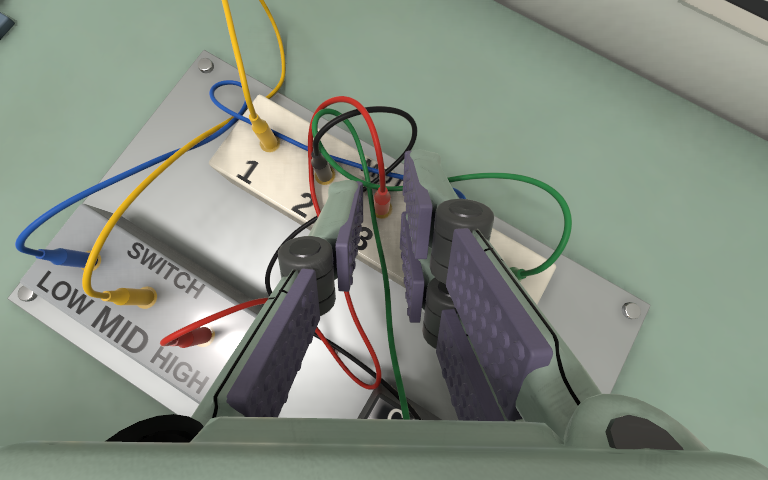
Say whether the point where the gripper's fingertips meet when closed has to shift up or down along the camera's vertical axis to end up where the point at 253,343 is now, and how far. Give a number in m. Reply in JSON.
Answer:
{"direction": "down", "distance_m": 0.027}

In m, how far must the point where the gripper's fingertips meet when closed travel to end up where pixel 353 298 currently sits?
0.09

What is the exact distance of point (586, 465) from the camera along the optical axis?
0.04 metres

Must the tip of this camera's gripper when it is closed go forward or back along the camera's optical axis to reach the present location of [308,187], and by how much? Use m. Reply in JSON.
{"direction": "forward", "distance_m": 0.057}

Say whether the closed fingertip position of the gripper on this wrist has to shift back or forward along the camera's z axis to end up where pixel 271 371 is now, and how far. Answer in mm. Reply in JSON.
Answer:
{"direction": "back", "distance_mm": 62}

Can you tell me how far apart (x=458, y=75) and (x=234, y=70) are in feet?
0.50

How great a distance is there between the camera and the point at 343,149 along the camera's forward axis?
19.2cm

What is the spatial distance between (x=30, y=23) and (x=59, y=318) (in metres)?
0.21

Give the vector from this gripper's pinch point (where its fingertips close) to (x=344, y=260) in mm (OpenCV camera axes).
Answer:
(-11, 13, -28)

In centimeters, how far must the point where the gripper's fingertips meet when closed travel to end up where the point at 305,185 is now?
7.4

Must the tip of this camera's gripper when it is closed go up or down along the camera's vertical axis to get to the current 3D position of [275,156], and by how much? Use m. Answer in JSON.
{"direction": "up", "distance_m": 0.039}

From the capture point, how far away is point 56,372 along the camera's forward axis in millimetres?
202

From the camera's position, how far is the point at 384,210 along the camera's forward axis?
17.7 centimetres

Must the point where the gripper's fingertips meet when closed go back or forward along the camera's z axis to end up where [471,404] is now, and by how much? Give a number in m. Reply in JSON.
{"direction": "back", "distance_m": 0.054}

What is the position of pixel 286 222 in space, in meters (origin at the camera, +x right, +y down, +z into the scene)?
(-0.060, -0.011, 0.215)

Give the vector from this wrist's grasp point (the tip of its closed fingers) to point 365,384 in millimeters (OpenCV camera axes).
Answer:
(-10, 86, 61)

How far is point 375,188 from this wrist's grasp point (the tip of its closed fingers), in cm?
4.4

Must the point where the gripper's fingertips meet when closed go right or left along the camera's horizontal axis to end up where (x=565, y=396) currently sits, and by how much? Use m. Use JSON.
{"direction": "right", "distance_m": 0.027}

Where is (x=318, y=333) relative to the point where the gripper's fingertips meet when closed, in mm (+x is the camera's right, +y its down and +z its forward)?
(-36, 58, 62)

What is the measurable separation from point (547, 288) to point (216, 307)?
186mm
